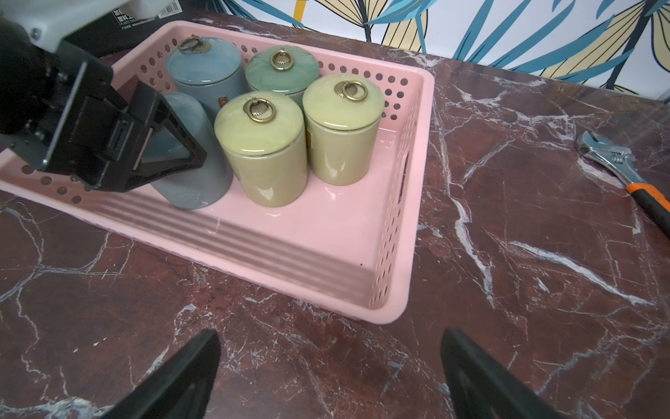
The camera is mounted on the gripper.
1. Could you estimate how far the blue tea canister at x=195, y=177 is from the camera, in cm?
Maybe 23.4 centimetres.
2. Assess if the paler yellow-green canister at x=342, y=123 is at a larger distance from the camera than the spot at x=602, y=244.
No.
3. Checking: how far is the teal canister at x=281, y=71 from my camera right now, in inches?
Approximately 9.5 inches.
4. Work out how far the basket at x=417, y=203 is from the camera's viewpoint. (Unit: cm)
Depth: 18.1 centimetres.
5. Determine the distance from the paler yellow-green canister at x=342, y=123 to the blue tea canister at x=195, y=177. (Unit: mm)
About 152 millimetres.
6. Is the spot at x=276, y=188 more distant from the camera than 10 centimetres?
Yes.
